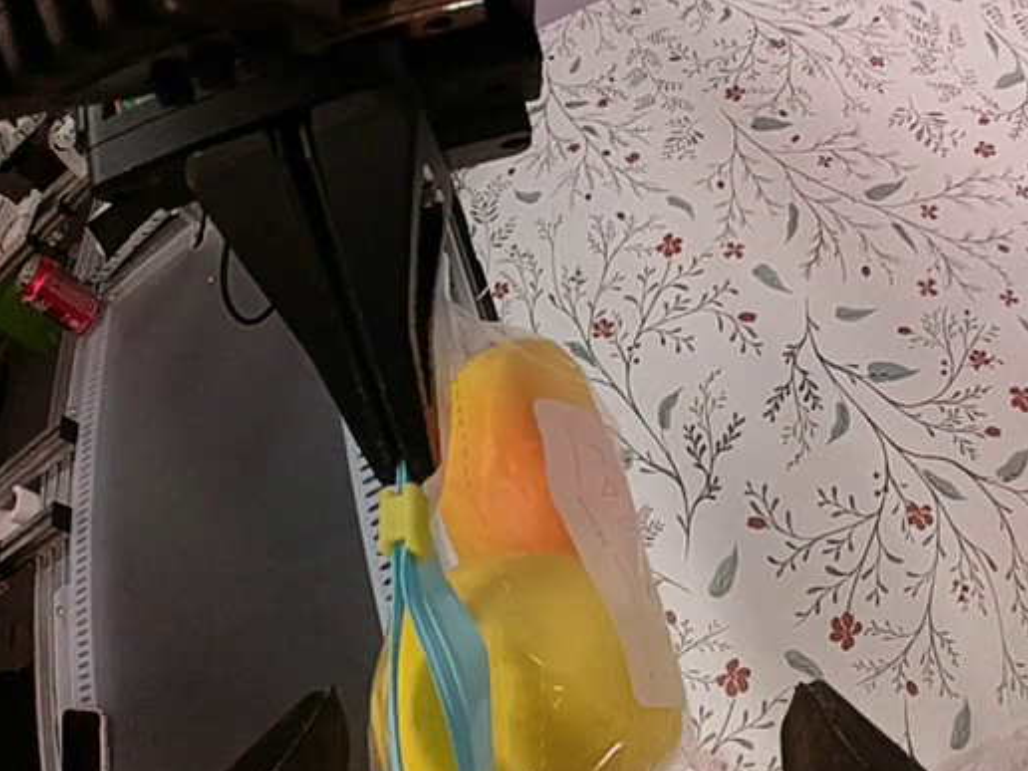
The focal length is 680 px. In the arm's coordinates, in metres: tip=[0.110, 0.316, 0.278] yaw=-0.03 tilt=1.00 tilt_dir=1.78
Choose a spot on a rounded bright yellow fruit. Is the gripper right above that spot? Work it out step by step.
Rounded bright yellow fruit: at (578, 748)
Spot straight below the gripper: (631, 723)
Error right in the image ≈ -0.011 m
Error up in the image ≈ -0.005 m
Image right, in the arm's axes = (cos(yaw), sin(yaw)) = (cos(-0.03), sin(-0.03)) = (1.000, -0.030)
Image up, in the arm's axes = (-sin(yaw), cos(yaw)) = (0.030, 1.000)
Move = error right × image right + error up × image up = -0.011 × (1.000, -0.030) + (-0.005) × (0.030, 1.000) = (-0.011, -0.005) m
Goal = tip + move = (0.110, 0.316) + (-0.011, -0.005) = (0.099, 0.311) m
Distance to move = √((-0.011)² + (-0.005)²) = 0.012 m
Lined up (within 0.02 m)? 0.012 < 0.02, so yes
